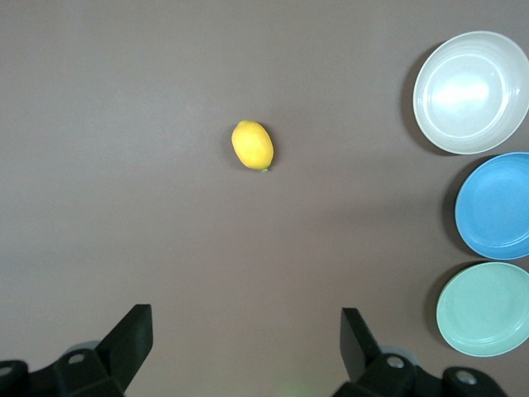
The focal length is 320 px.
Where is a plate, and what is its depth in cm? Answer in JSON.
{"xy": [471, 91], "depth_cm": 54.8}
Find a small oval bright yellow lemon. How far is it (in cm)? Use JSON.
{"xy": [250, 138], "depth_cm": 51.9}
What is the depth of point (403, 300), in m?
0.630
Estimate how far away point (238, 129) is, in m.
0.528
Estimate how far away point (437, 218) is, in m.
0.599
